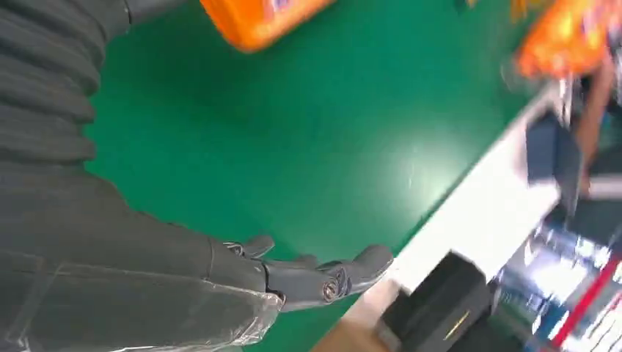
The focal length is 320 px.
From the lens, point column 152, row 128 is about 12in away.
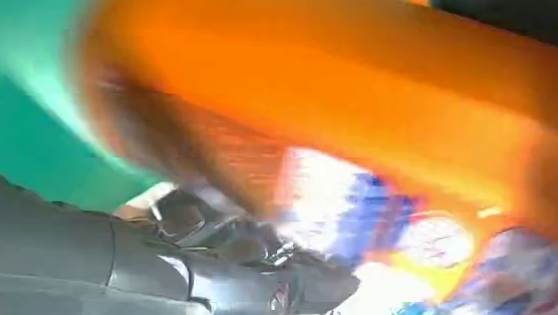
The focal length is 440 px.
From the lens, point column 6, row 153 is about 16in away.
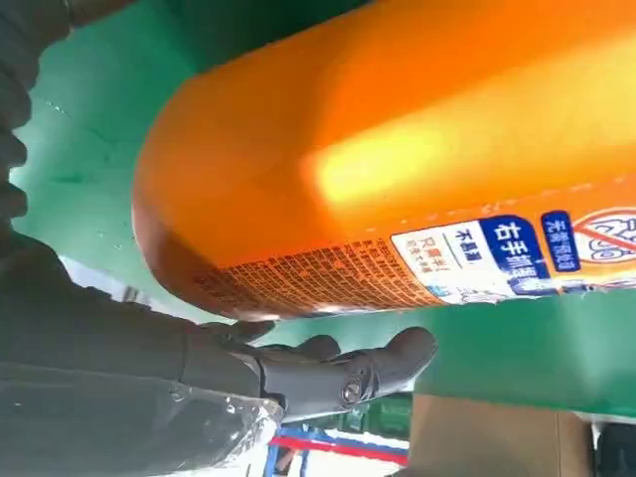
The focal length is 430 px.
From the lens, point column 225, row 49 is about 6in away.
